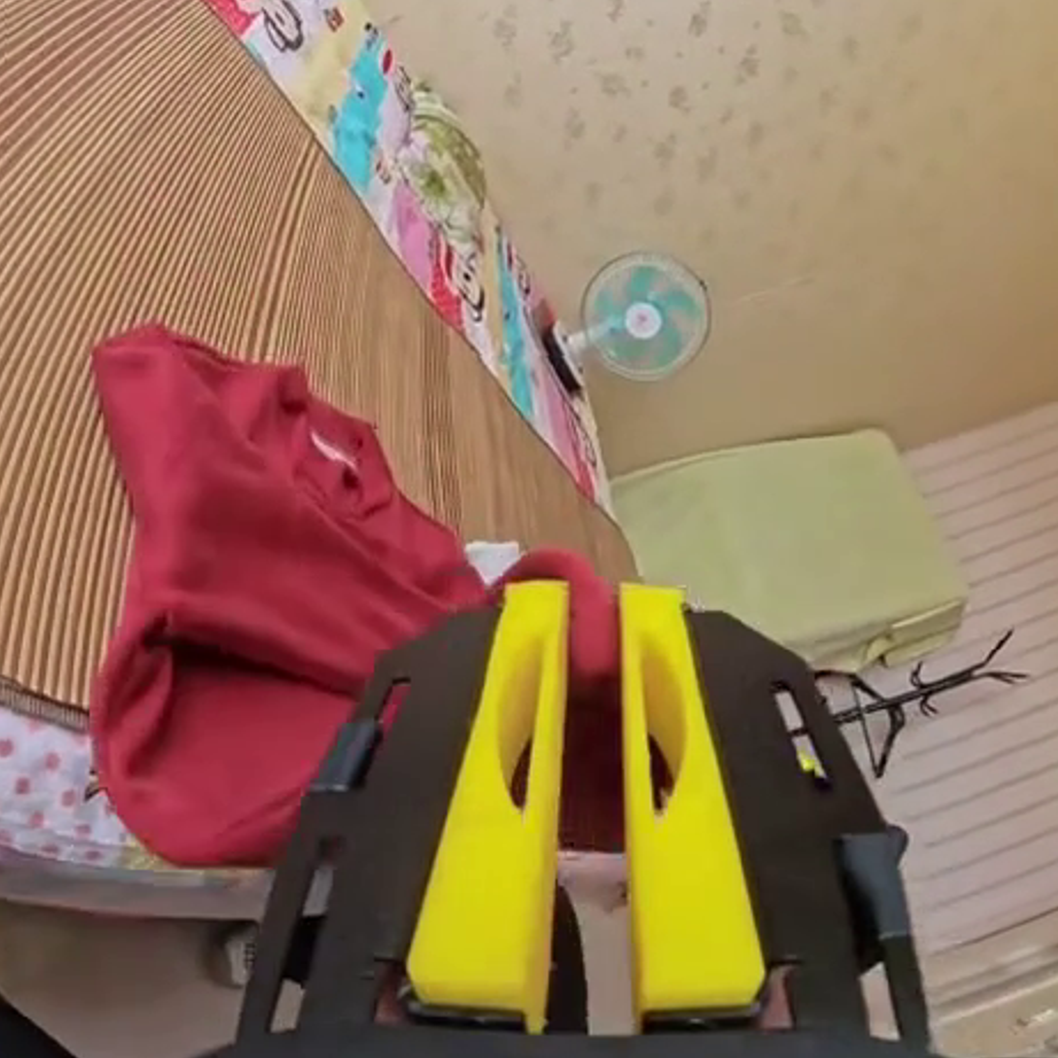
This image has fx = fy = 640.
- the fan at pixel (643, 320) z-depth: 178.0 centimeters
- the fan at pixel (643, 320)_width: 36.5 centimeters
